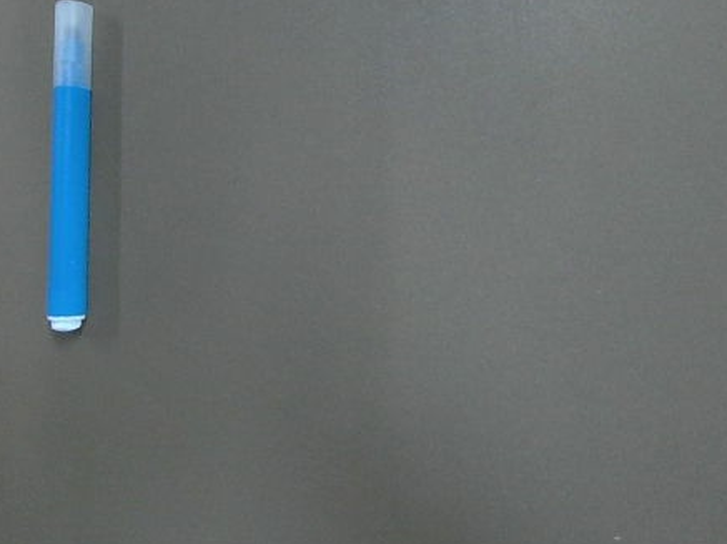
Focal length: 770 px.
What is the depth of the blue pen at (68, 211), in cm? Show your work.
Physical size ≈ 13.4 cm
Edge pixels: (66, 330), (72, 1)
Size in the image = √((72 − 66)² + (330 − 1)²) = 329 px
Distance = focal length × physical size / size in the image = 770 × 13.4 / 329 = 31.4 cm
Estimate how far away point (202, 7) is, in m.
0.318
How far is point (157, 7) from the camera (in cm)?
32.1
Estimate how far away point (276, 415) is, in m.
0.304
